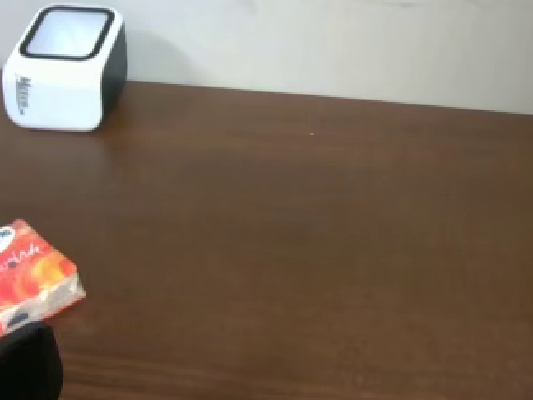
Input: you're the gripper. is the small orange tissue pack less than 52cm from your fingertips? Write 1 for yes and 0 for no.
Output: 1
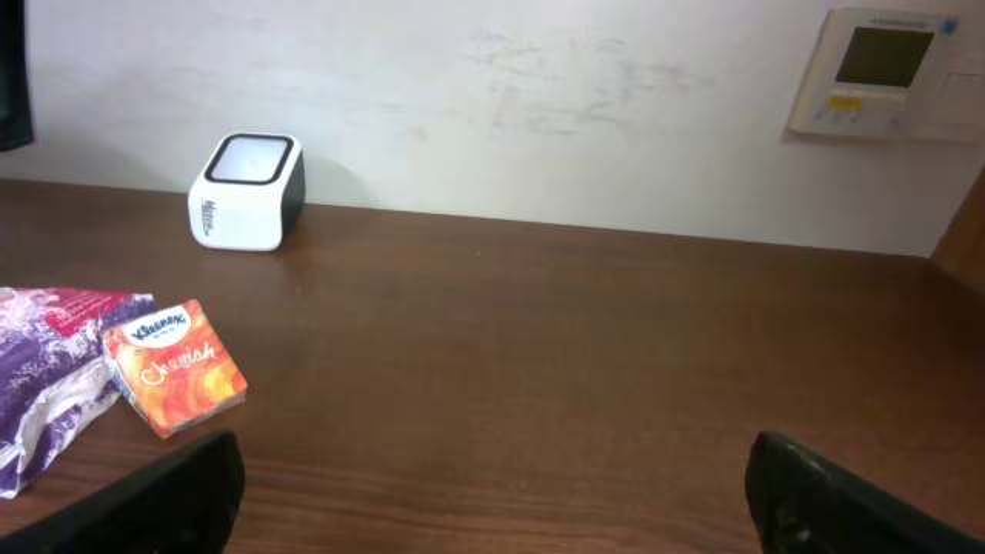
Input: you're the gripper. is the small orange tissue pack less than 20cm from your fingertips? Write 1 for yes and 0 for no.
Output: 0
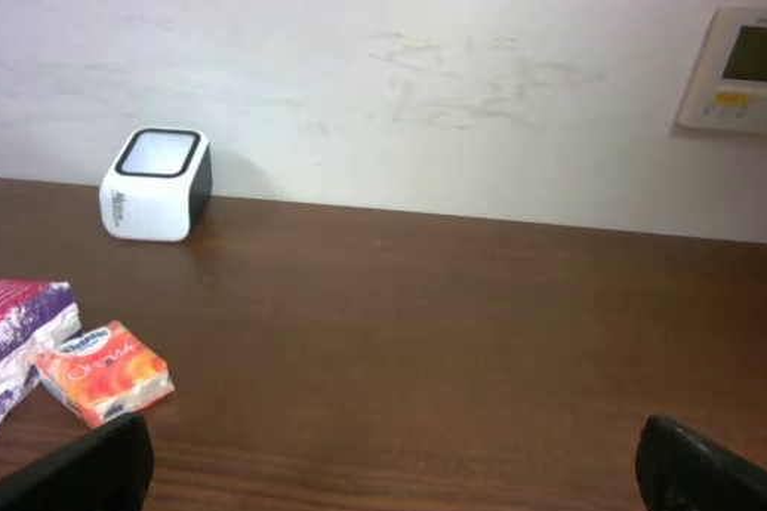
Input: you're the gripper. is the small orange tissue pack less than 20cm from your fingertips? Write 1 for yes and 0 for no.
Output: 0
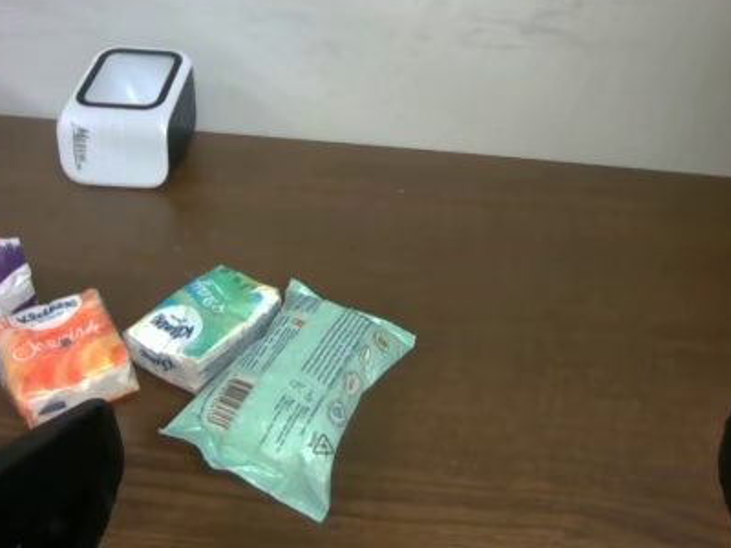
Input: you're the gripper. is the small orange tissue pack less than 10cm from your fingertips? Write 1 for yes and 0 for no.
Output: 0
